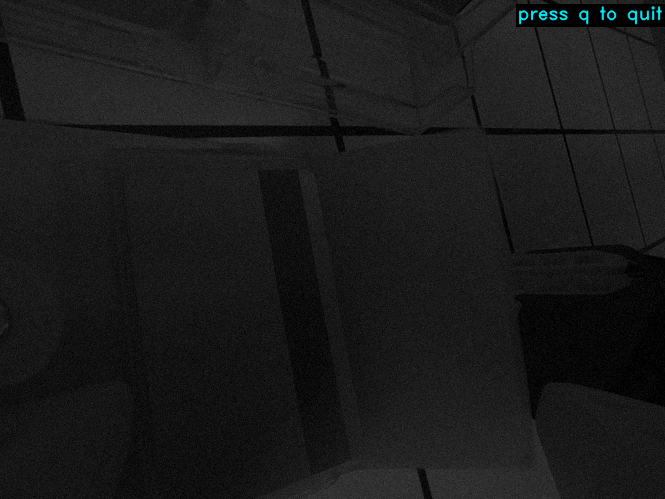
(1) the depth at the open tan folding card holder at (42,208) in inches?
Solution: 3.9 inches.
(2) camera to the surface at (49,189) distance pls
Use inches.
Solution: 3.9 inches.
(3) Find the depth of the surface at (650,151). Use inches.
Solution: 15.1 inches.
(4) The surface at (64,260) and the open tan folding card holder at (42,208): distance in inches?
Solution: 0.5 inches.
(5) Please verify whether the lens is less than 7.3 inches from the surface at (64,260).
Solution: Yes.
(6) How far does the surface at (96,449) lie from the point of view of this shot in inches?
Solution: 3.2 inches.
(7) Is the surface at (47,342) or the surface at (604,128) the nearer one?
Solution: The surface at (47,342).
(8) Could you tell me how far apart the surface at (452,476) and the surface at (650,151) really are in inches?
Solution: 15.1 inches.
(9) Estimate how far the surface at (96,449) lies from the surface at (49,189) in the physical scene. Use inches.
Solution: 2.4 inches.
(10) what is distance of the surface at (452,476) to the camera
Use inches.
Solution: 6.4 inches.
